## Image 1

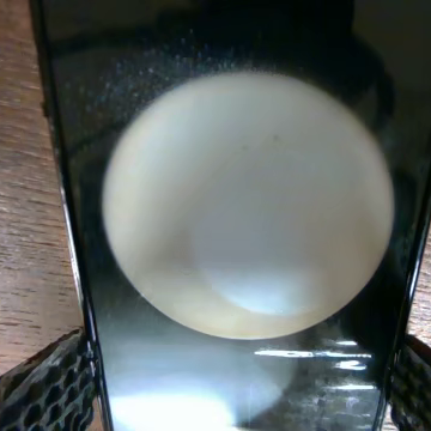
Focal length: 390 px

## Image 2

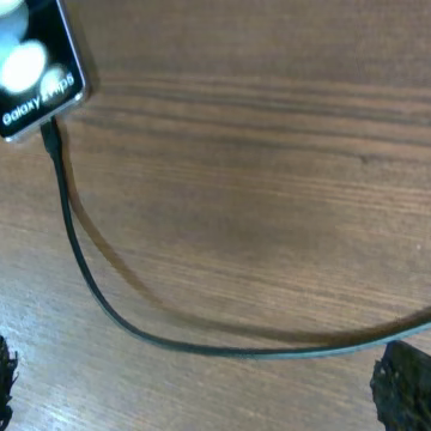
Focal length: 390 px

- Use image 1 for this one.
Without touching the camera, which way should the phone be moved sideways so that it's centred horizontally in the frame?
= left
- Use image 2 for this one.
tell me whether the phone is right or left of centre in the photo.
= left
